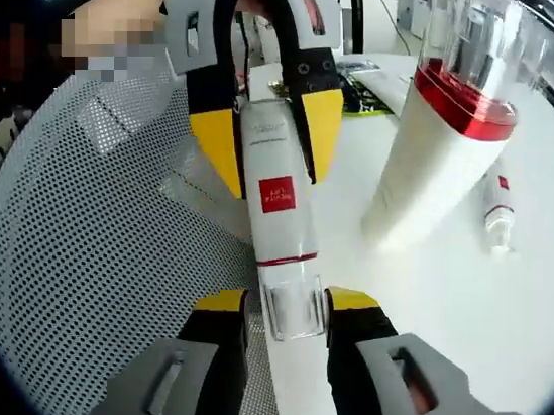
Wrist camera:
I'm about to grab the red square label at (x=277, y=190). How wide is it? Reply in plain English.
Just about 0.6 inches.
Estimate how far from the lens the red square label at (x=277, y=190) is. Reply in plain English.
Around 3.6 inches.
